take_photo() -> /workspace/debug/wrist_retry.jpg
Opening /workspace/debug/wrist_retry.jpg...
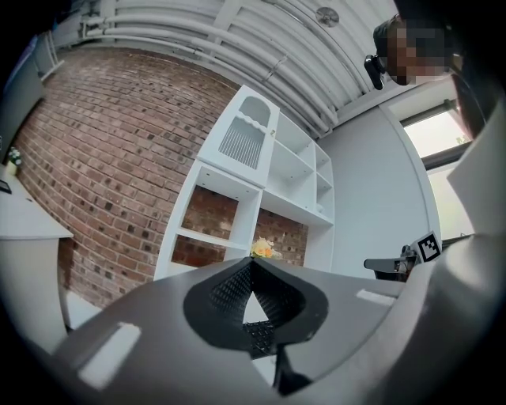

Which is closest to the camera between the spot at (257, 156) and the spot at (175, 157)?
Going with the spot at (257, 156).
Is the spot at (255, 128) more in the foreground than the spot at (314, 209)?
Yes.
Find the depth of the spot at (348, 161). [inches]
It's roughly 44.2 inches from the lens.
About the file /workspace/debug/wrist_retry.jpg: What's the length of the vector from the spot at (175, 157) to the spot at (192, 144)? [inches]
Somewhere around 5.6 inches.
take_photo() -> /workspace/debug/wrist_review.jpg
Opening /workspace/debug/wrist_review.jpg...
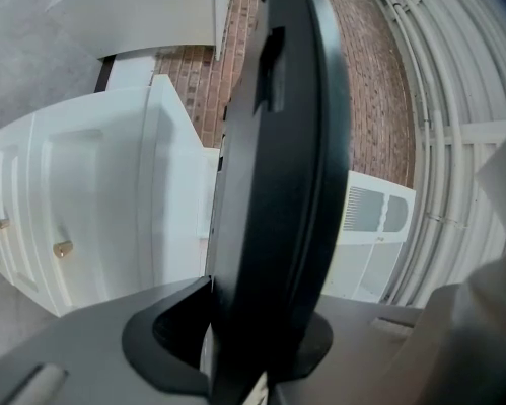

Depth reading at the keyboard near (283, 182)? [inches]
The camera is 2.0 inches from the keyboard near (283, 182).
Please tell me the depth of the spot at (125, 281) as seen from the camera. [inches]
It's about 4.9 inches away.
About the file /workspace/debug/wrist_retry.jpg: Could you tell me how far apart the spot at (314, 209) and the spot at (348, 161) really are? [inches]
37.9 inches
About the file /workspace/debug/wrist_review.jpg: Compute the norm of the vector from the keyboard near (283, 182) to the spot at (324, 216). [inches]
It's about 0.7 inches.
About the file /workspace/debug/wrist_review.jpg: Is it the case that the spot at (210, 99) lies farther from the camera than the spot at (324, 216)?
Yes.
